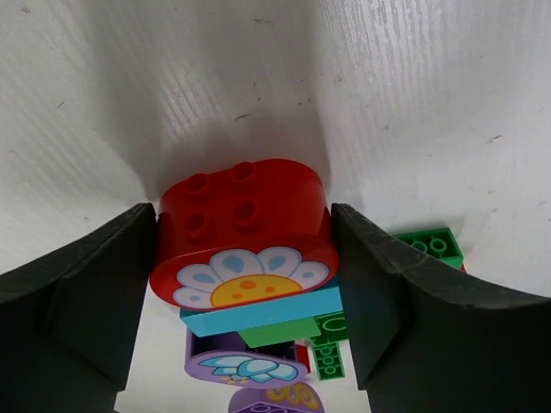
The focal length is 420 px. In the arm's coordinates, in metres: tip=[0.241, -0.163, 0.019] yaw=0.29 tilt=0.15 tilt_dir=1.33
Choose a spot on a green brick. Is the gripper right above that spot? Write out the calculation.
Green brick: pixel (304, 328)
Where the gripper would land: (241, 212)
Error right in the image ~ 0.022 m
Error up in the image ~ -0.047 m
Image right, in the arm's axes = (cos(yaw), sin(yaw)) = (cos(0.29), sin(0.29)) = (0.958, 0.286)
Image up, in the arm's axes = (-sin(yaw), cos(yaw)) = (-0.286, 0.958)
Move = error right * image right + error up * image up = 0.022 * (0.958, 0.286) + (-0.047) * (-0.286, 0.958) = (0.035, -0.039) m
Goal = tip + move = (0.241, -0.163) + (0.035, -0.039) = (0.276, -0.202) m
Length of the move = sqrt(0.035**2 + (-0.039)**2) = 0.052 m
Lined up (within 0.02 m)? 0.052 >= 0.02, so no
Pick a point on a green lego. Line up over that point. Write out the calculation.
Green lego: pixel (437, 243)
Where the gripper would land: (241, 212)
Error right in the image ~ 0.082 m
Error up in the image ~ -0.031 m
Image right, in the arm's axes = (cos(yaw), sin(yaw)) = (cos(0.29), sin(0.29)) = (0.958, 0.286)
Image up, in the arm's axes = (-sin(yaw), cos(yaw)) = (-0.286, 0.958)
Move = error right * image right + error up * image up = 0.082 * (0.958, 0.286) + (-0.031) * (-0.286, 0.958) = (0.087, -0.006) m
Goal = tip + move = (0.241, -0.163) + (0.087, -0.006) = (0.328, -0.169) m
Length of the move = sqrt(0.087**2 + (-0.006)**2) = 0.087 m
Lined up already (within 0.02 m)? 0.087 >= 0.02, so no
